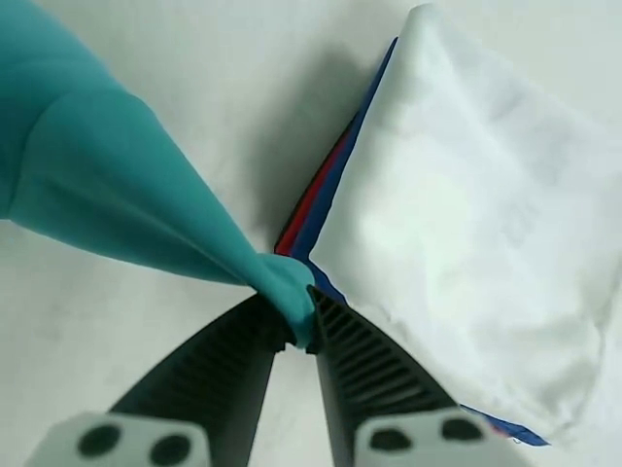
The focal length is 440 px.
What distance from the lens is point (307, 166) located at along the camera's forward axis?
23.1cm

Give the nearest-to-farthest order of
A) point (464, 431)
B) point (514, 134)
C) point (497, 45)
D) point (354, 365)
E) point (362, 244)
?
point (464, 431)
point (354, 365)
point (362, 244)
point (514, 134)
point (497, 45)

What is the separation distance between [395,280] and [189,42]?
0.155 meters

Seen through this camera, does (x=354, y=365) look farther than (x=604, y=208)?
No

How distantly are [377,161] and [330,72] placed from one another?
9.1cm

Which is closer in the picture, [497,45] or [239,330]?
[239,330]

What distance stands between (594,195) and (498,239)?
57 millimetres

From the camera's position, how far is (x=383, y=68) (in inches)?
8.08

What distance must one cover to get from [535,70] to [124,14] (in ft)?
0.733

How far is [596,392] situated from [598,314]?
34 mm

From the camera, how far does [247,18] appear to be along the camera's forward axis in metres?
0.221

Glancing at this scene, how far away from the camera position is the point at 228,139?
22.1cm

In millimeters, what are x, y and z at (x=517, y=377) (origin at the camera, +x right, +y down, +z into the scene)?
(80, 59, 181)

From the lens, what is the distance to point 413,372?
0.094 m

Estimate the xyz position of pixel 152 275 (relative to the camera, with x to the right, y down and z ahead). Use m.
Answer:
(-0.084, 0.021, 0.217)

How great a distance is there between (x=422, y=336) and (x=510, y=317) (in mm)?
54

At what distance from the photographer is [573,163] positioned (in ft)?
0.669

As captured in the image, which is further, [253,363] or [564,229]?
[564,229]

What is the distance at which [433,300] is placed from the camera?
16.7 cm

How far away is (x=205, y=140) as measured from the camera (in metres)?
0.219

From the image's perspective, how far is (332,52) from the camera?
0.758 feet

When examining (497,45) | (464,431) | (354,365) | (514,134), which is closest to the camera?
(464,431)

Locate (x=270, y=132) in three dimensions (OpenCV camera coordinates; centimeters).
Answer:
(-2.6, -5.2, 22.6)
